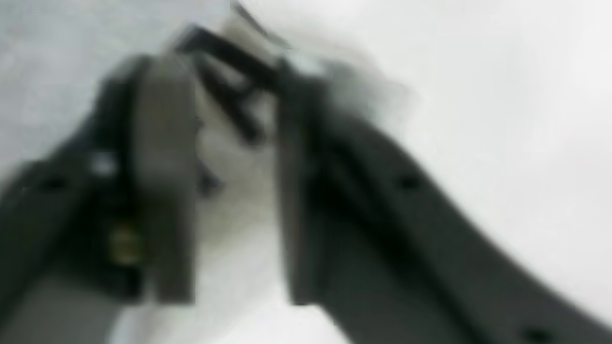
(1) Pixel (x=427, y=93) further away than pixel (x=396, y=310)?
Solution: yes
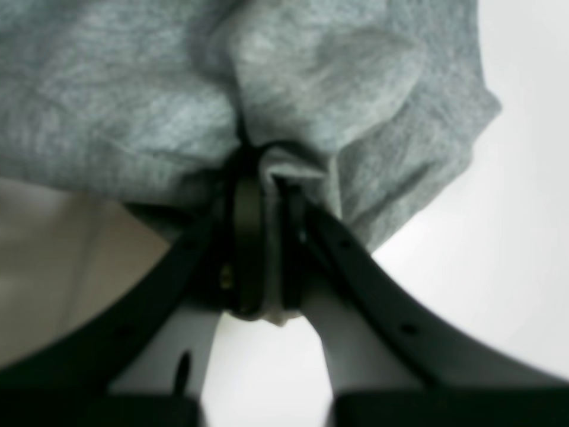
(2) Pixel (x=428, y=340) further away than pixel (x=194, y=244)?
Solution: no
